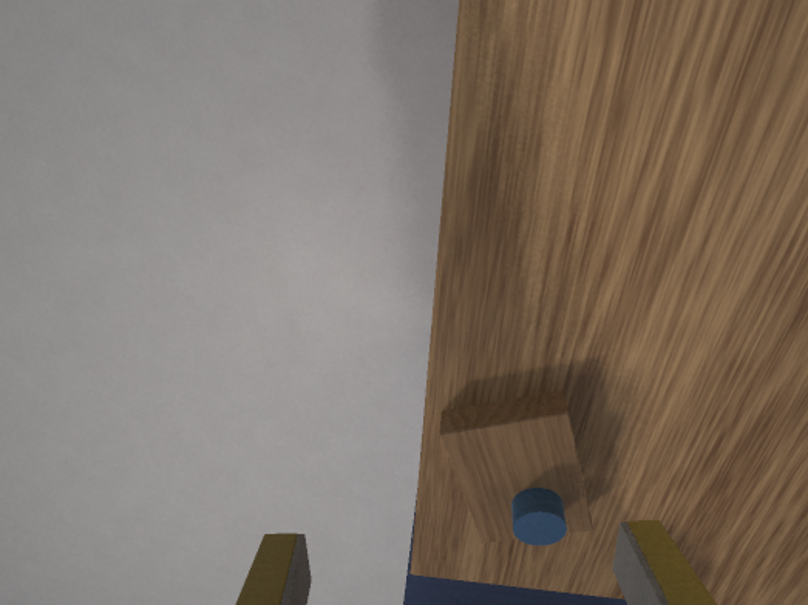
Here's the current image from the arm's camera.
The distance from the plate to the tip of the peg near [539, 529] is 12mm.
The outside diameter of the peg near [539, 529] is 21mm.
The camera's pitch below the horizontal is 59 deg.
